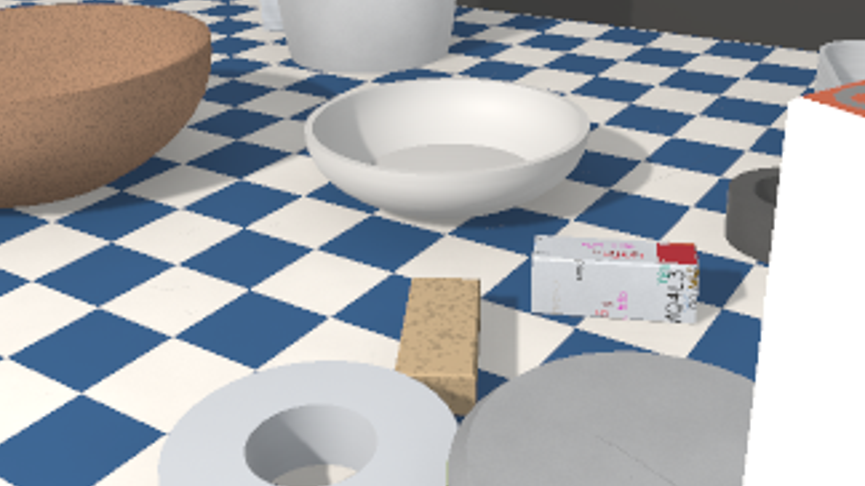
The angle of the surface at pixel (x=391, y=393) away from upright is 90 degrees.
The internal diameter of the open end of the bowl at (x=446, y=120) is 11.1 cm.
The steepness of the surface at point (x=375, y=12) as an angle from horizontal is 84 degrees.
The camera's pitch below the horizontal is 27 degrees.
